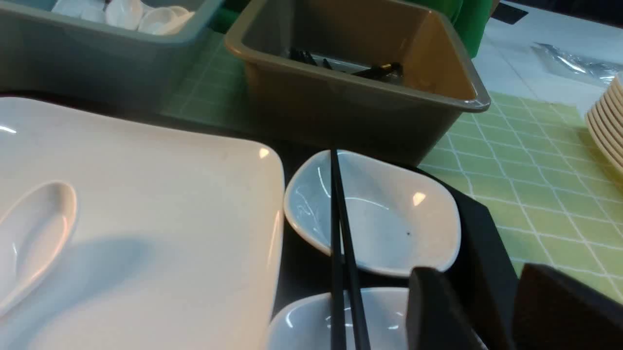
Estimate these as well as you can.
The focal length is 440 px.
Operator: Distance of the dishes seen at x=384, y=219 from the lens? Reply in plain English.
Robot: The scene depth at the dishes seen at x=384, y=219 is 349 mm.
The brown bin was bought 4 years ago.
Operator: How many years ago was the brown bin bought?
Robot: The brown bin was bought 4 years ago.
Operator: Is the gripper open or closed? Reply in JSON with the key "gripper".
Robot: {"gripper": "open"}
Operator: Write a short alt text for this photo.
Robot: White dishes and plastic bins sit on a table with a green grid mat, with a pair of black sticks in front.
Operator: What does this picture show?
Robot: It shows a close view of a tabletop with white plates and bowls, a brown bin, a grey bin holding white items, and dark gripper fingers at the bottom edge.
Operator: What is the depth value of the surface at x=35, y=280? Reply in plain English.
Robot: From the lens, the surface at x=35, y=280 is about 242 mm away.
